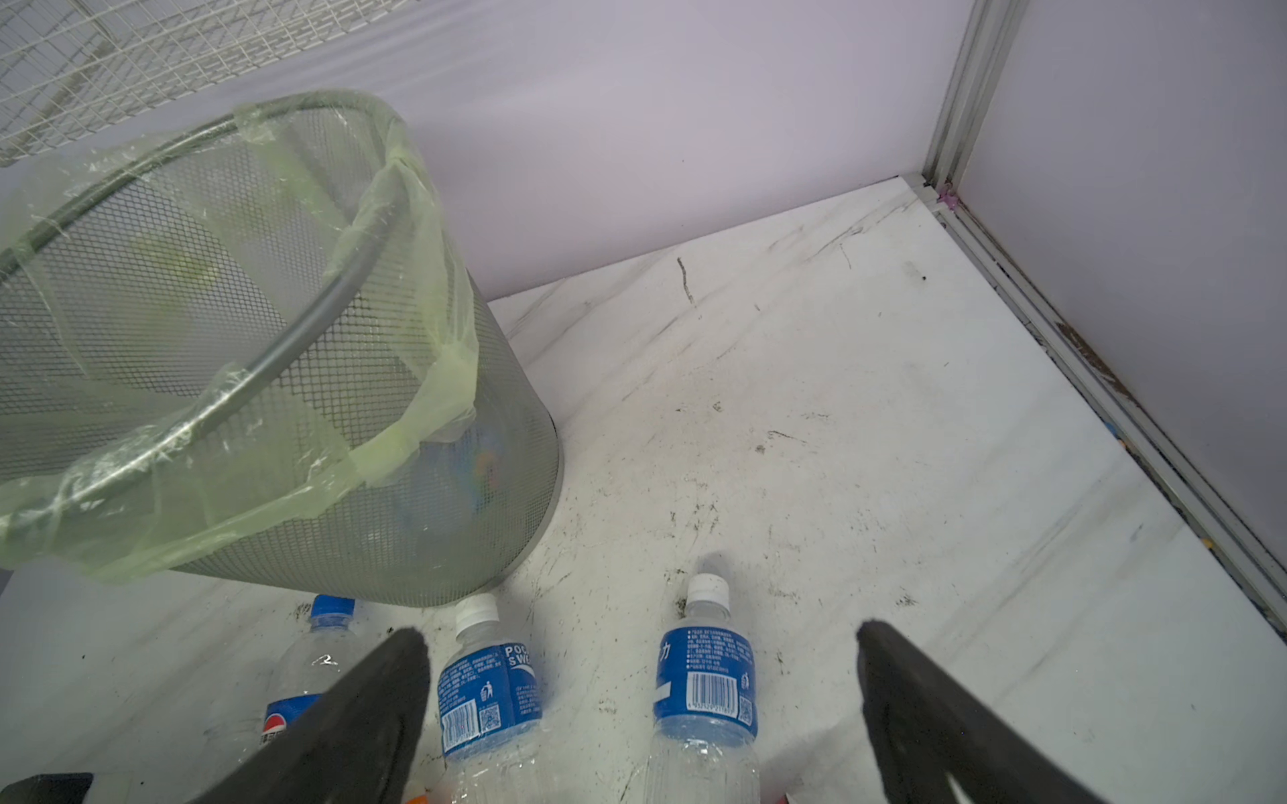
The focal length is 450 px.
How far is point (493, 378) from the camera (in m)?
0.30
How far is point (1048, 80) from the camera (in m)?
0.40
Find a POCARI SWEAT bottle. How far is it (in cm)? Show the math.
Location: (704, 701)
Endpoints: (656, 688), (755, 688)
Size in the image = 755 - 656 = 99 px
Real size: about 5.9 cm
Depth = focal length * real size / size in the image = 450 * 5.9 / 99 = 26.8 cm
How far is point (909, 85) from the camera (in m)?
0.47
